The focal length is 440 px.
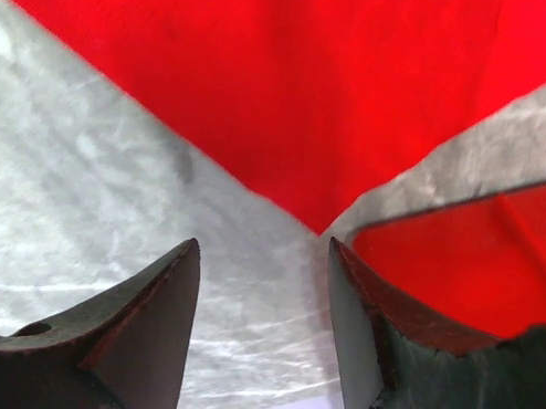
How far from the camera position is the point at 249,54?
0.116 meters

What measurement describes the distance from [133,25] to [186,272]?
6.7 cm

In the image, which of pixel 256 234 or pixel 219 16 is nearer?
pixel 219 16

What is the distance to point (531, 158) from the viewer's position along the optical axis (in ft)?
0.563

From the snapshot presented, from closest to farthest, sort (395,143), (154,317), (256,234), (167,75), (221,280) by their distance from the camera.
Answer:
(154,317) → (167,75) → (395,143) → (256,234) → (221,280)

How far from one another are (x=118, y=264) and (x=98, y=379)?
119 millimetres

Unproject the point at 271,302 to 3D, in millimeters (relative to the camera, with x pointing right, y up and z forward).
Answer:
(-1, -51, 228)

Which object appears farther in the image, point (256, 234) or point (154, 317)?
point (256, 234)

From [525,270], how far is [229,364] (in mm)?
194

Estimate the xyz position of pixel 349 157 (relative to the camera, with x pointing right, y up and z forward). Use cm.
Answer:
(2.7, 1.7, 15.2)

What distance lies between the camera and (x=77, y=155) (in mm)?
134

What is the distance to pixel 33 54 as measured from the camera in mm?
108

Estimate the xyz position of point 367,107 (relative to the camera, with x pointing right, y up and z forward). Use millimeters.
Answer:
(30, 31, 136)

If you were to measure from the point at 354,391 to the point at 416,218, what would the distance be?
103 mm

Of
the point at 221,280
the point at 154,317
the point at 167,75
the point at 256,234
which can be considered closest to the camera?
the point at 154,317

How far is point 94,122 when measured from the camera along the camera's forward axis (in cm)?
12.6

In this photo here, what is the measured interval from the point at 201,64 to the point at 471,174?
0.117 metres

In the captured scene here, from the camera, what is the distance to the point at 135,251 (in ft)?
0.577

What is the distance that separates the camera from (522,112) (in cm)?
15.1

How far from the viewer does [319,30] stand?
0.113m

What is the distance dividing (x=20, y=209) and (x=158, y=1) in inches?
3.53

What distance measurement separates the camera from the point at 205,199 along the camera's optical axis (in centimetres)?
15.9

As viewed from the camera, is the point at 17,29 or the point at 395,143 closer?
the point at 17,29
